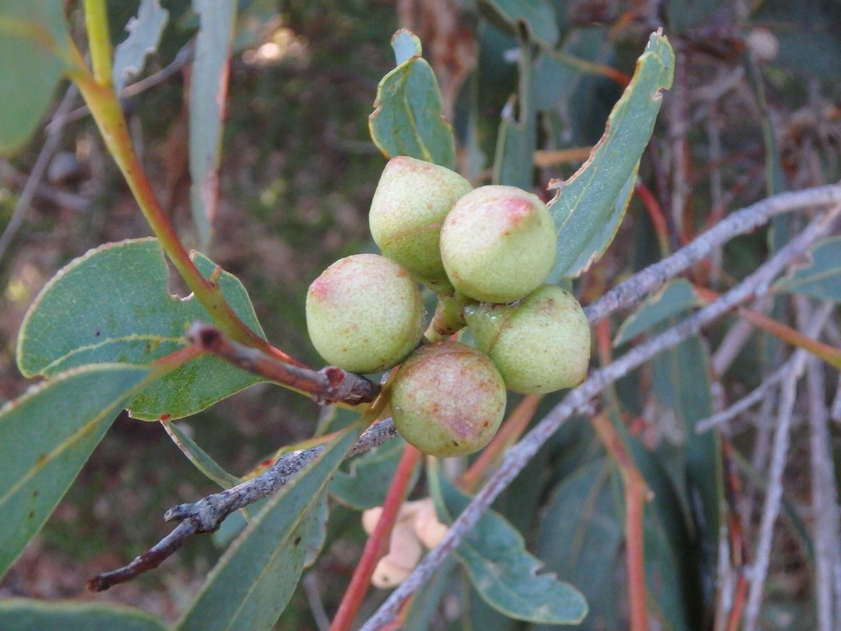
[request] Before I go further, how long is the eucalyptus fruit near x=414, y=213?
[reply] around 1.5 centimeters
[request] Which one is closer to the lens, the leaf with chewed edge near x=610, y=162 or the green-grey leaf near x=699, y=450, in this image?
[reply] the leaf with chewed edge
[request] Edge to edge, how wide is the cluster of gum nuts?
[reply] around 3.6 centimeters
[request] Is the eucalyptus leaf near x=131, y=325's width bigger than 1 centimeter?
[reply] yes
